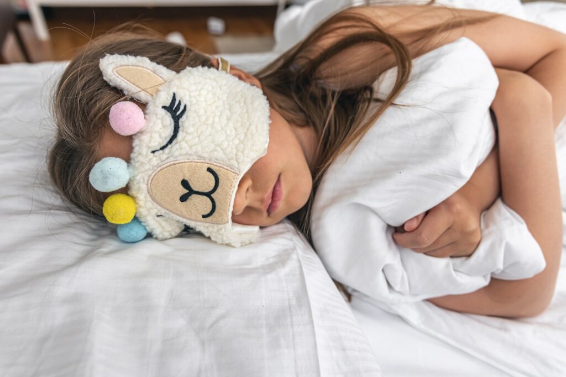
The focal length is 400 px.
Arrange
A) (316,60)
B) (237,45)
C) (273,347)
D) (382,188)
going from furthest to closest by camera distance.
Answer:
(237,45) > (316,60) > (382,188) > (273,347)

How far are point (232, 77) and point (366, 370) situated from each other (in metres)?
0.44

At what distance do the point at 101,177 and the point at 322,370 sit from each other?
349 millimetres

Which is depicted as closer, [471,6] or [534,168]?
[534,168]

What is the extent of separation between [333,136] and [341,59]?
0.15 metres

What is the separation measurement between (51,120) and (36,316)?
0.39 meters

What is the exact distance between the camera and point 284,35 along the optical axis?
3.79 ft

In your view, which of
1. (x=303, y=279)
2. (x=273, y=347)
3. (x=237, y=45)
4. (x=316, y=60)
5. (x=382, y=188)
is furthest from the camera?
(x=237, y=45)

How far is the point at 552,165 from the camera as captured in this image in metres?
0.68

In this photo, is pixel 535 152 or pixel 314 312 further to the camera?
pixel 535 152

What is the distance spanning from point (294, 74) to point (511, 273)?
1.80 ft

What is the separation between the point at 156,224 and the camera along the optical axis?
1.86 ft

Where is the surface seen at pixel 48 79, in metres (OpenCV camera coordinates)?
(-0.49, -0.23, 0.83)

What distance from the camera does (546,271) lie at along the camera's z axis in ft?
2.21

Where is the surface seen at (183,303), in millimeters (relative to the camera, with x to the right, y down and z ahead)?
(-118, 137, 471)

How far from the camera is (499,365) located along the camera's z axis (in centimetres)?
61

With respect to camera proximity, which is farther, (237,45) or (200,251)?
(237,45)

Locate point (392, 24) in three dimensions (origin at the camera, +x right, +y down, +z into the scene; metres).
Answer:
(0.21, -0.32, 0.78)

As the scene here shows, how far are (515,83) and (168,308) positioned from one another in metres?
0.69

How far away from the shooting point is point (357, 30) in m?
0.77

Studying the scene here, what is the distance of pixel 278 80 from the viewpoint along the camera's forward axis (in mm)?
841

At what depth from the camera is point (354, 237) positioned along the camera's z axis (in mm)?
658

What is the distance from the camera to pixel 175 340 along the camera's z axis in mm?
437
